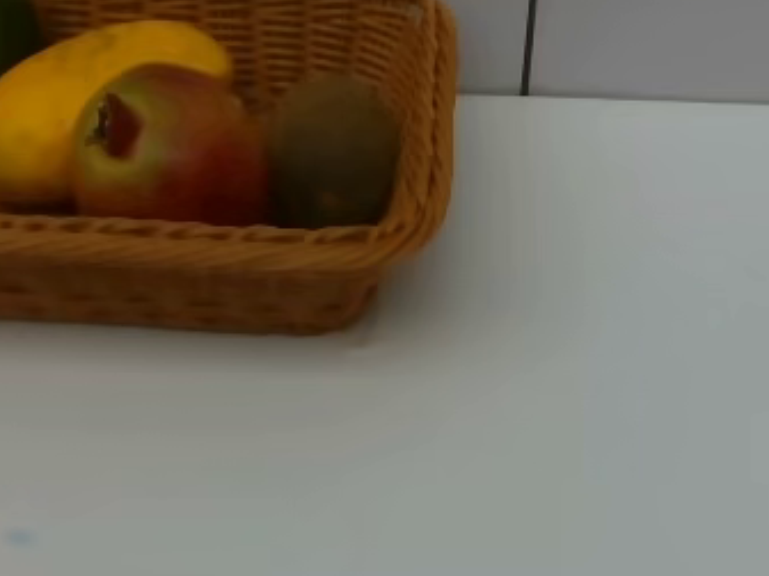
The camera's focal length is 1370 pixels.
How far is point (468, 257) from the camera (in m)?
0.596
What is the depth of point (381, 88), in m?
0.638
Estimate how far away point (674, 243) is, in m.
0.606
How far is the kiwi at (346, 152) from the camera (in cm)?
55.4
